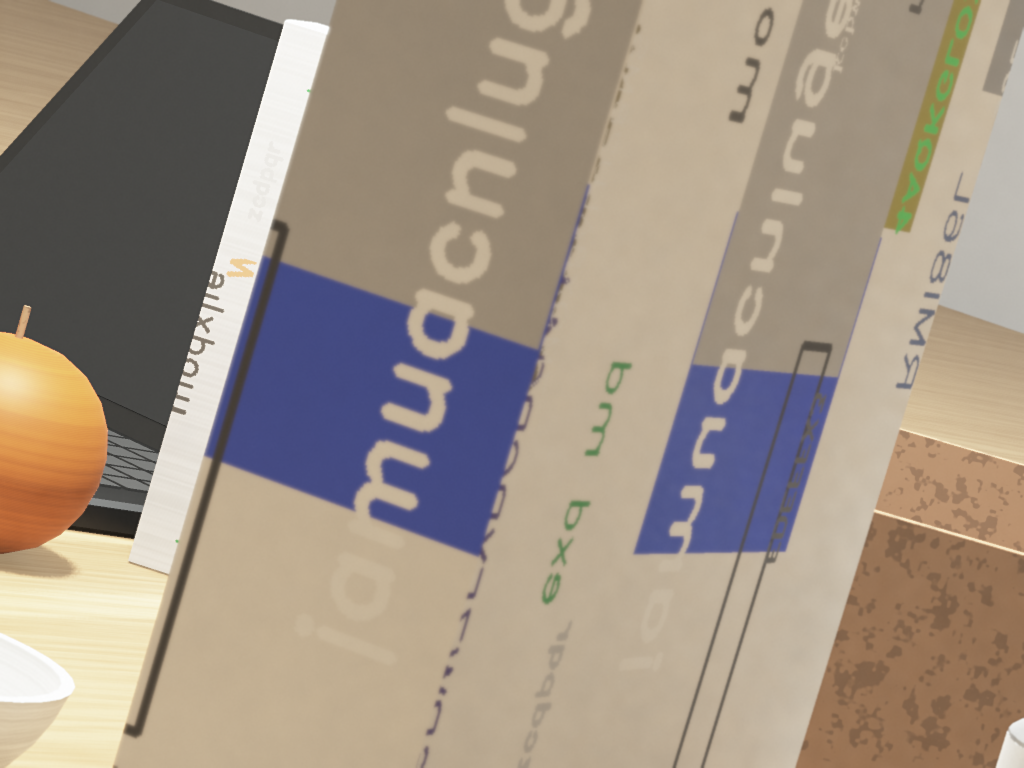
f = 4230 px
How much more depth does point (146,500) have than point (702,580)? Roughly 0.59 m.
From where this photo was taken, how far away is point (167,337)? Roughly 1.61 m.
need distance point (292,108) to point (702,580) Roughly 0.60 m.
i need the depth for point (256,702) Roughly 0.72 m.
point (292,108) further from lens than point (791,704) Yes.
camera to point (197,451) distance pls Roughly 1.38 m.
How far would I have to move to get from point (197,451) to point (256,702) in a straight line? Roughly 0.67 m.
